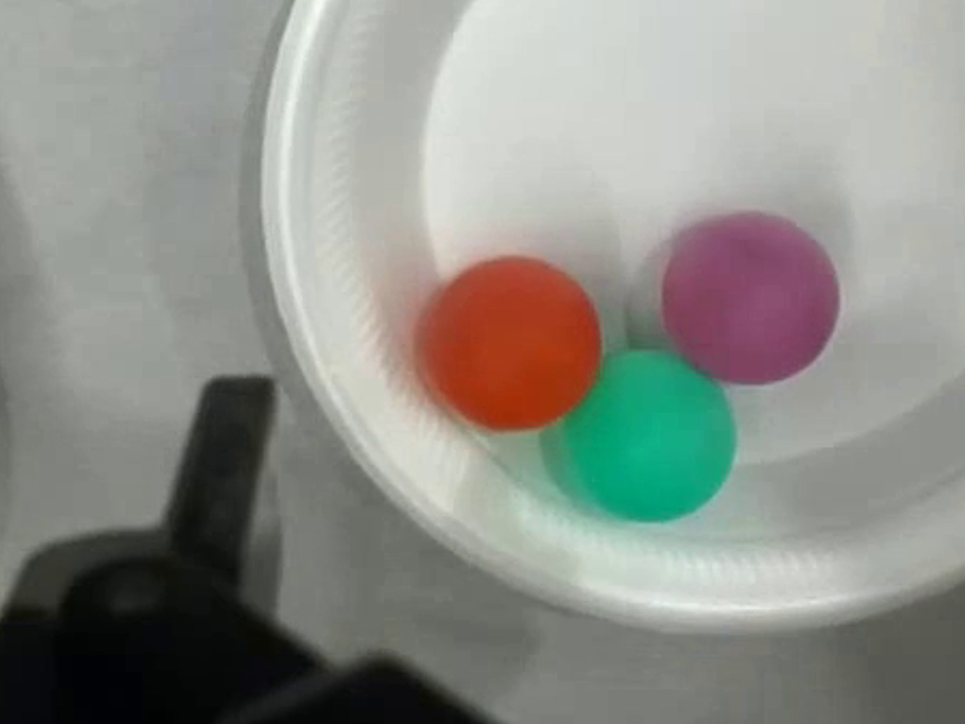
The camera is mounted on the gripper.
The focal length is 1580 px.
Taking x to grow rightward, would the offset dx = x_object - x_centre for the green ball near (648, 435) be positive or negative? positive
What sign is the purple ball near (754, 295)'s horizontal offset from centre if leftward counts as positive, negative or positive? negative
